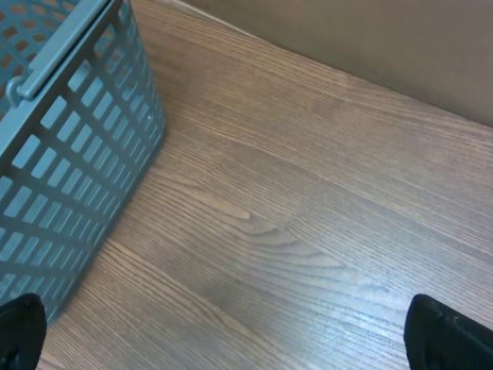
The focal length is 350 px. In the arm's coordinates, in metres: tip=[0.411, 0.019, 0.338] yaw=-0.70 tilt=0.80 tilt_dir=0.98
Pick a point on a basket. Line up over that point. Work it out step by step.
Basket: at (20, 113)
Spot straight below the gripper: (247, 315)
Error right in the image: about -0.137 m
Error up in the image: about 0.121 m
Image right, in the arm's axes = (cos(yaw), sin(yaw)) = (cos(-0.70), sin(-0.70)) = (0.765, -0.644)
Image up, in the arm's axes = (-sin(yaw), cos(yaw)) = (0.644, 0.765)
Move = error right * image right + error up * image up = -0.137 * (0.765, -0.644) + 0.121 * (0.644, 0.765) = (-0.027, 0.181) m
Target = tip + move = (0.411, 0.019) + (-0.027, 0.181) = (0.384, 0.200) m
Length of the move = sqrt((-0.027)^2 + 0.181^2) = 0.183 m
Lined up before moving (within 0.02 m)? 0.183 >= 0.02, so no
